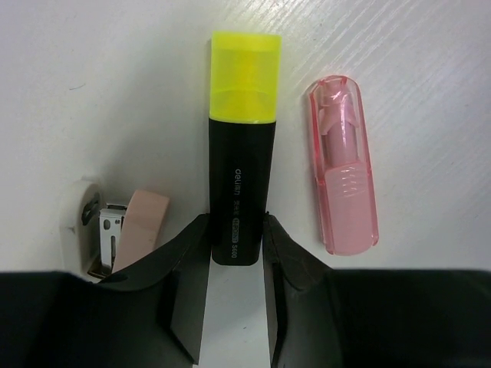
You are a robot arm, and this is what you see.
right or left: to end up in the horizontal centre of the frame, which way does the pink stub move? left
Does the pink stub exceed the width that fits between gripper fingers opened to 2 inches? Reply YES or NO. NO
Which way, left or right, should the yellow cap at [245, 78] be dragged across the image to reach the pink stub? right
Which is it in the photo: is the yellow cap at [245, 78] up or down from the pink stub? up
